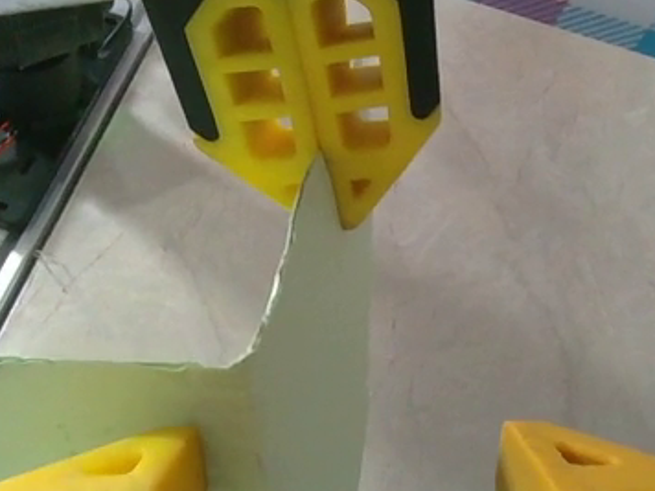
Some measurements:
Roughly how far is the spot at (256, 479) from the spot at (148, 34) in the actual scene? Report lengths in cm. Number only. 52.5
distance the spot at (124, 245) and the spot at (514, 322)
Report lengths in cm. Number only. 26.6
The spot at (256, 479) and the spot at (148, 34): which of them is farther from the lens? spot at (148, 34)
